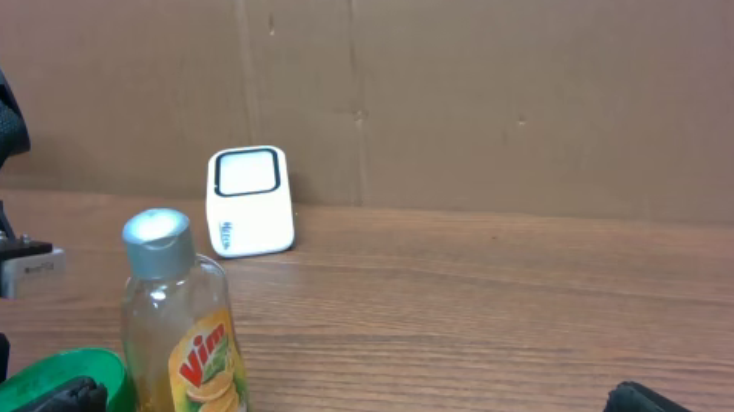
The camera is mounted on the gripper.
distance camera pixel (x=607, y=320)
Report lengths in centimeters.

About 41.1 cm

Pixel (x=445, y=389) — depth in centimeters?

About 34.9 cm

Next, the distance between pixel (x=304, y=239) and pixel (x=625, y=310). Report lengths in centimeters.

About 33.7 cm

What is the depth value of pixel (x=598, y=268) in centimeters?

About 48.9 cm

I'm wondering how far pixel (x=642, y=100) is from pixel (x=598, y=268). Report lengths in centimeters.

About 19.1 cm

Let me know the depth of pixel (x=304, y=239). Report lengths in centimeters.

About 57.6 cm

